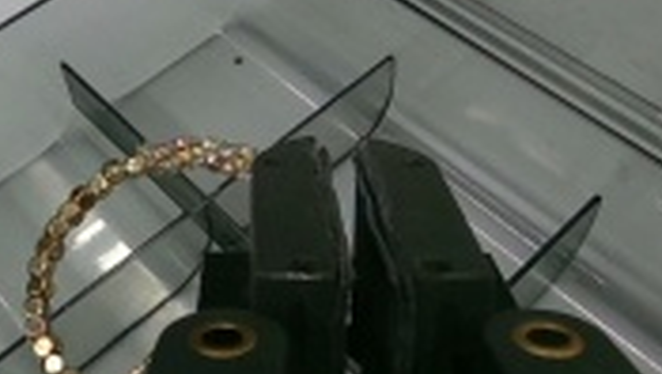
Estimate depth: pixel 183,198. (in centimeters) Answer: 19.0cm
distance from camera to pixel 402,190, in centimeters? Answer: 9.2cm
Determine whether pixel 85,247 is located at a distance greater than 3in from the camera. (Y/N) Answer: Y
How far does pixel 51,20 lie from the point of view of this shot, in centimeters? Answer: 19.0cm
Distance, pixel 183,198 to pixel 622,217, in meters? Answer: 0.096m
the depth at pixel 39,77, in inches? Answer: 7.8in
